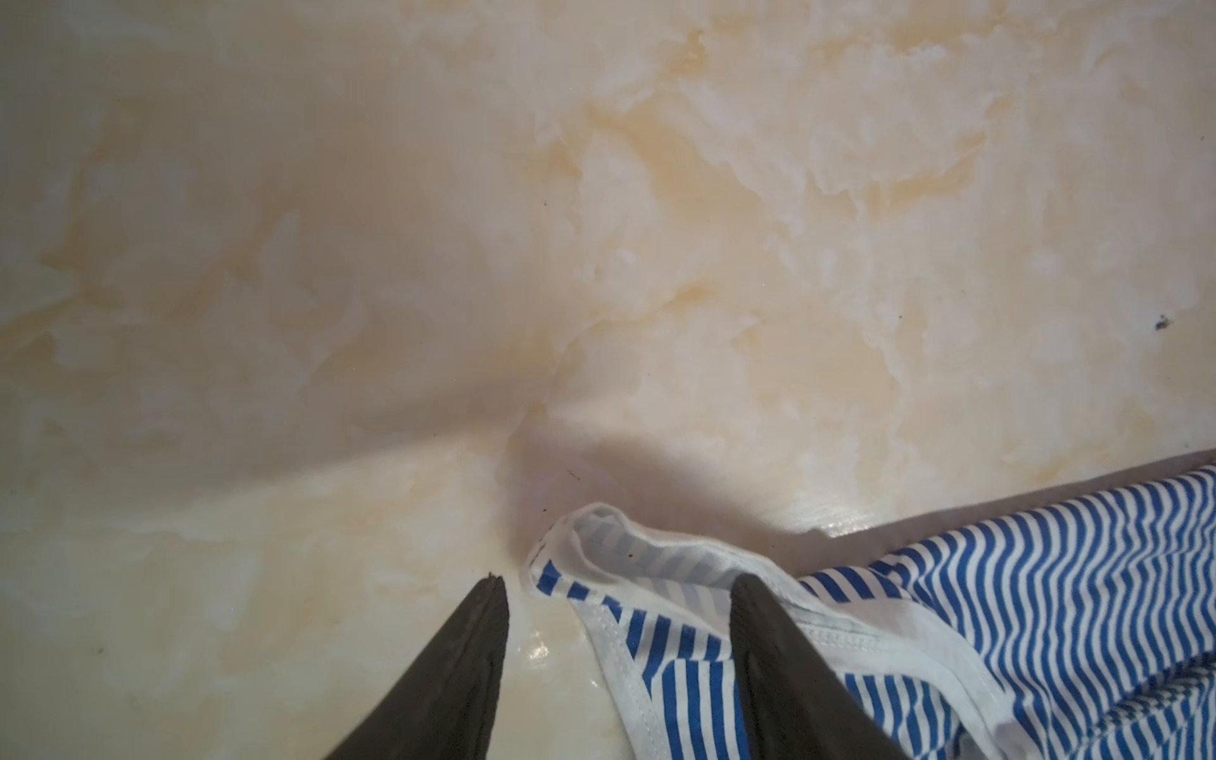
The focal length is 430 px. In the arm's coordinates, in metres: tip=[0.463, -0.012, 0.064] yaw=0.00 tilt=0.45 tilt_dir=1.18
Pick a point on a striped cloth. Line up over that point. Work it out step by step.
Striped cloth: at (1074, 589)
Where the gripper would land: (585, 520)
Offset right in the picture ≈ 0.219 m
Offset up in the picture ≈ -0.047 m
Picture right, in the arm's axes = (cos(yaw), sin(yaw)) = (cos(0.00), sin(0.00)) = (1.000, 0.000)
Picture up, in the arm's axes = (-sin(yaw), cos(yaw)) = (0.000, 1.000)
Move = offset right × picture right + offset up × picture up = 0.219 × (1.000, 0.000) + (-0.047) × (0.000, 1.000) = (0.219, -0.047) m
Target = tip + move = (0.463, -0.012) + (0.219, -0.047) = (0.682, -0.059) m
Length of the move = √(0.219² + (-0.047)²) = 0.224 m
Already lined up (within 0.02 m)? 0.224 ≥ 0.02, so no
